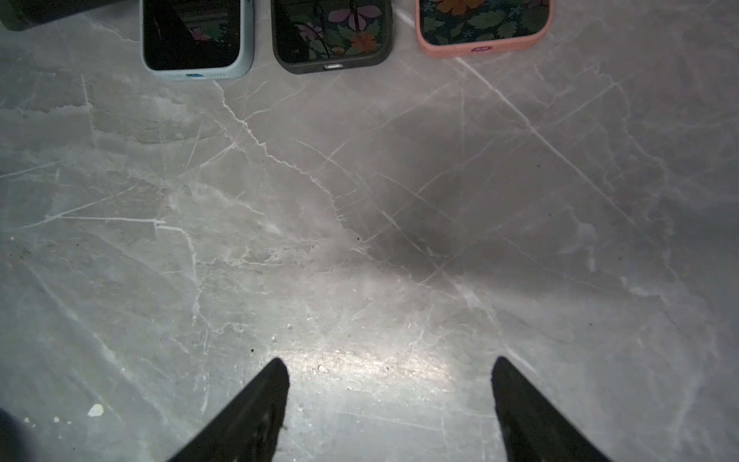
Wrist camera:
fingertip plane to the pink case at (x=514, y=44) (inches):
4.3
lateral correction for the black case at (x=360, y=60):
left
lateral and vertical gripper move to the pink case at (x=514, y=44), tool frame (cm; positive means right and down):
(+7.3, -10.7)
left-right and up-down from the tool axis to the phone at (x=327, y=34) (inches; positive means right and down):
(-1.3, -4.5)
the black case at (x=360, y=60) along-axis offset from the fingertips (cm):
11.8
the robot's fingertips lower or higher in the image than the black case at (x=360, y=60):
lower
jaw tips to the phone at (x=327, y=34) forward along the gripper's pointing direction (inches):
5.0
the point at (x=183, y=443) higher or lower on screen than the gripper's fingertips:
lower
